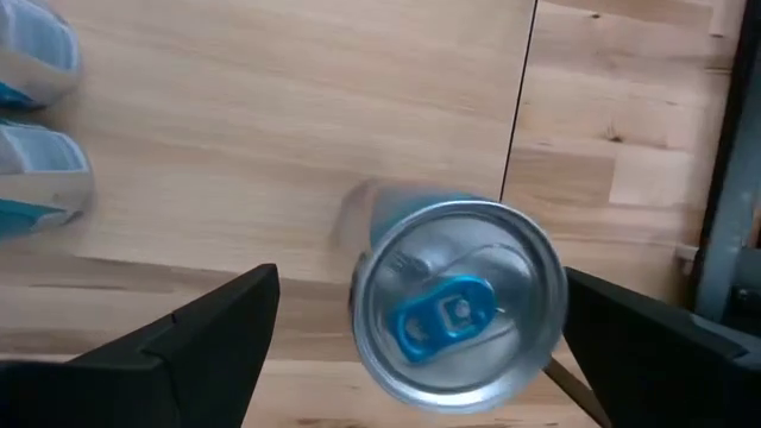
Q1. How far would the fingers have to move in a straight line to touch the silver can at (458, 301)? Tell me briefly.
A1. The Euclidean distance from the gripper fingertips to the silver can at (458, 301) is 0.8 in.

